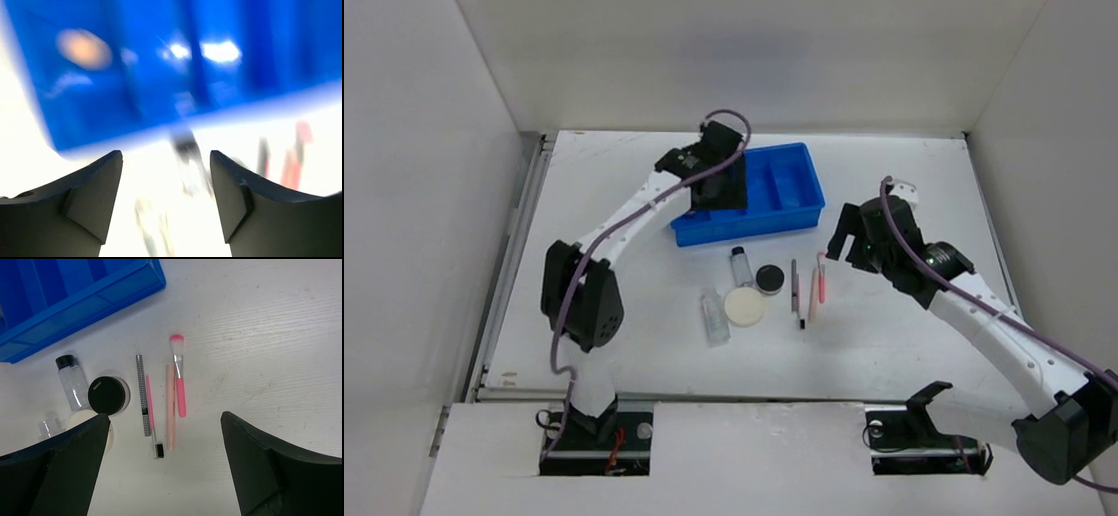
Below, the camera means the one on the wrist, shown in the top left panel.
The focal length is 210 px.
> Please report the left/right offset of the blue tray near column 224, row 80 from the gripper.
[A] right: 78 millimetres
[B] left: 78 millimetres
[A]
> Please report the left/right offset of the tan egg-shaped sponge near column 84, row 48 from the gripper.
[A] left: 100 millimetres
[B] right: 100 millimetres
[A]
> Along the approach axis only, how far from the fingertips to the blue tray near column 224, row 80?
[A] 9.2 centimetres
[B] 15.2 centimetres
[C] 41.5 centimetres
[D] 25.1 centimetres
[B]
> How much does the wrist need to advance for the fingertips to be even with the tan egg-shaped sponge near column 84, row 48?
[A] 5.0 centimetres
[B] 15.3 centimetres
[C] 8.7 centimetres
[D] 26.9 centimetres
[B]
